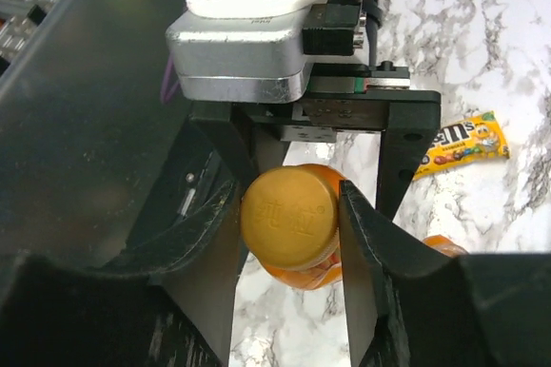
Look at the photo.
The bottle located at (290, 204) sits 18 mm from the gripper's fingertips.
